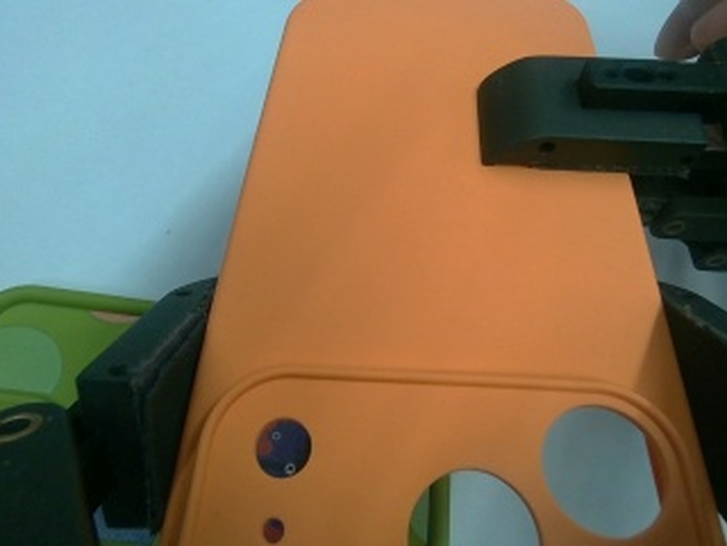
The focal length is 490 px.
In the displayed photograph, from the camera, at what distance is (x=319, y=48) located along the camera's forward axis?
9.9cm

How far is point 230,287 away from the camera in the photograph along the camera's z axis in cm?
7.5

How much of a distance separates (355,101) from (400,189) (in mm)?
22

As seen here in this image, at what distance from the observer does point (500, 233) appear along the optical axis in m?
0.08

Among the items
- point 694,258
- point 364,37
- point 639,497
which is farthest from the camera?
point 639,497

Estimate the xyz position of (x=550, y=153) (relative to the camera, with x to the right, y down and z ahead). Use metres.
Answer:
(0.031, -0.020, 0.081)

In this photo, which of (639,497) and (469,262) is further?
(639,497)

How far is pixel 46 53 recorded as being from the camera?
0.23 m

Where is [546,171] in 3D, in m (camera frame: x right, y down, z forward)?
(0.032, -0.018, 0.084)

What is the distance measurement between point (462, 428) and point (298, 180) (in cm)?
4.7

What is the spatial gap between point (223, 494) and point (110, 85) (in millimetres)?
215

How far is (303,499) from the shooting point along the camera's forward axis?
61 mm

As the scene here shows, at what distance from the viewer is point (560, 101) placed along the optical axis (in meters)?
0.08

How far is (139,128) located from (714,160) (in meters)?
0.20

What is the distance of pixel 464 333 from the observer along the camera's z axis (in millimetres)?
70

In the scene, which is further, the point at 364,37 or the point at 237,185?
the point at 237,185

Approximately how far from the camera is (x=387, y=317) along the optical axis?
0.235 feet

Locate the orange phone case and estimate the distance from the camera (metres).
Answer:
[412,262], 0.076 metres
